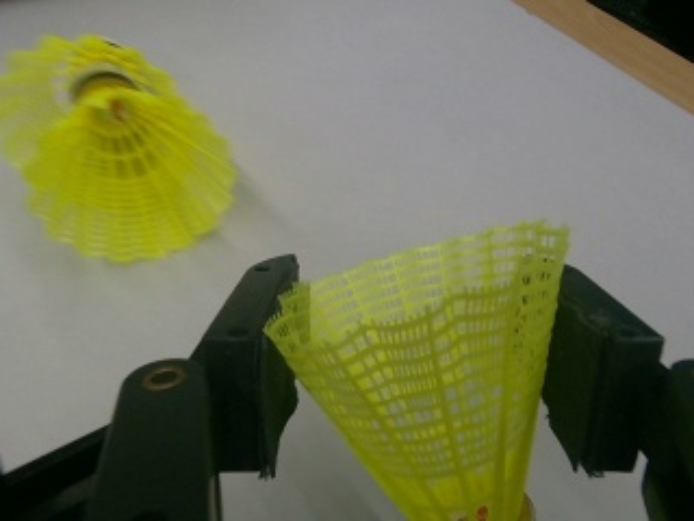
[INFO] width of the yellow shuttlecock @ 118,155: 6.0 centimeters
